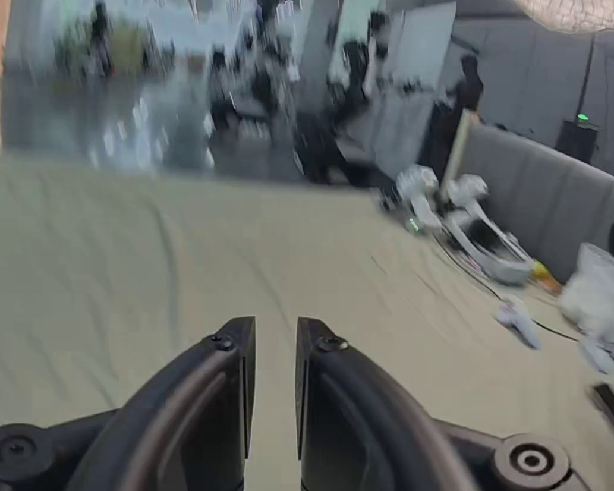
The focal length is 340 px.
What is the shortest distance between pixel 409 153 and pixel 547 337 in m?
2.581

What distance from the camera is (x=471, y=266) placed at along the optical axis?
0.863m

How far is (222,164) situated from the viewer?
8.749ft

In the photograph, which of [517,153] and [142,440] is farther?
[517,153]

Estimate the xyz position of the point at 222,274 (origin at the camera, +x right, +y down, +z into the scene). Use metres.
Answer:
(-0.148, 0.054, 0.585)

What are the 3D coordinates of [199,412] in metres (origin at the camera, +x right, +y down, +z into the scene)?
(-0.024, 0.041, 0.072)

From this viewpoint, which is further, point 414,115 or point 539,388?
point 414,115

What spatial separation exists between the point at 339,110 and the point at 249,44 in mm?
1678

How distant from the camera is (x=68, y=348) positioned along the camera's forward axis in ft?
1.127

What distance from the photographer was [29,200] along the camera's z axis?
56.9cm

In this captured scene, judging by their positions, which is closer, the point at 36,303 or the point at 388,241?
the point at 36,303

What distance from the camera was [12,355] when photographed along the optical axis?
0.294 meters

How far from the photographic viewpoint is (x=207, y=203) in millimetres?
821

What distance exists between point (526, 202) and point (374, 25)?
223.2cm

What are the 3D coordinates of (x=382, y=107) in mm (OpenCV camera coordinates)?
(865, -1507, 3469)

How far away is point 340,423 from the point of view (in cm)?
7.7

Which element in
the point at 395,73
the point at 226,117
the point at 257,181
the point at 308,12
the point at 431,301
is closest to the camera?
the point at 431,301

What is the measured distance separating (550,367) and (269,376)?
53.5 cm

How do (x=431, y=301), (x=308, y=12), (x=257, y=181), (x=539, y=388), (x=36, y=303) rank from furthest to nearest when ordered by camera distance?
(x=308, y=12) > (x=257, y=181) > (x=431, y=301) > (x=539, y=388) > (x=36, y=303)

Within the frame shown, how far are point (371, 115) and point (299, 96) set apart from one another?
43.91 inches

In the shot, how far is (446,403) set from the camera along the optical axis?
17.17 inches

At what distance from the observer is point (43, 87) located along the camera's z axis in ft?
12.016

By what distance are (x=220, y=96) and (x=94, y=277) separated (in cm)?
376.3
